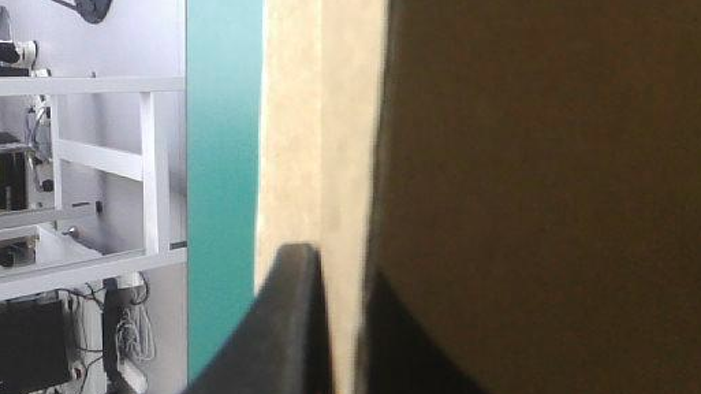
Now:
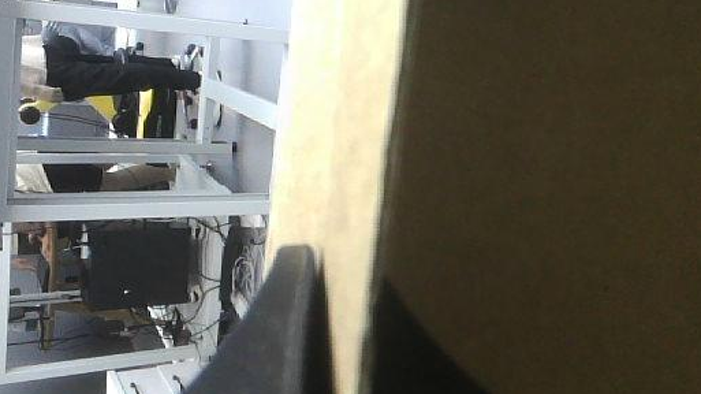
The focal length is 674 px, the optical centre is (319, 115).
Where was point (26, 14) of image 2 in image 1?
out of view
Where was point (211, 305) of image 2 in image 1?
[96, 378]
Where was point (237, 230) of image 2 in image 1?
[114, 293]
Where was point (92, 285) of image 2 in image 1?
out of view
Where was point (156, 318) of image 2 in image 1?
out of view
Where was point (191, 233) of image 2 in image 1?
[64, 306]
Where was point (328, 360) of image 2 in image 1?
on the gripper
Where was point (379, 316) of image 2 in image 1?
on the gripper
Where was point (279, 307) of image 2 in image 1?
on the gripper
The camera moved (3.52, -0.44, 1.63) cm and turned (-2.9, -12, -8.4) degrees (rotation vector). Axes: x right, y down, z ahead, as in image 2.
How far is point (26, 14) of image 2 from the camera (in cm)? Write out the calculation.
In image 1: out of view, so can't triangulate
Depth by eye ~ 183.2 cm
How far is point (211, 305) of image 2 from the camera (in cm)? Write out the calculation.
In image 1: (96, 378)
Lens distortion: small
Corrected for the turn = (96, 378) rotated by (2.9, 12, 8.4) degrees = (216, 305)
Shift in x = 216 - 211 = 5 px, too small to triangulate
Depth by eye ~ 376.9 cm
